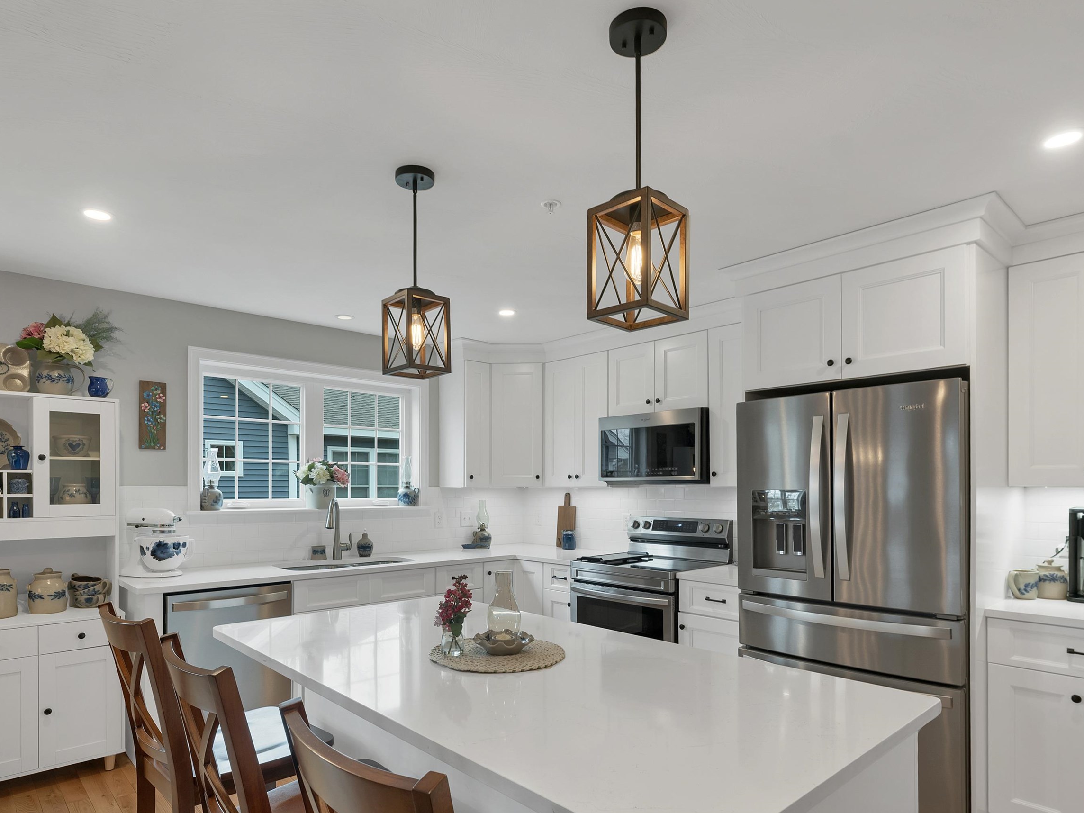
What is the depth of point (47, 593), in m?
2.88
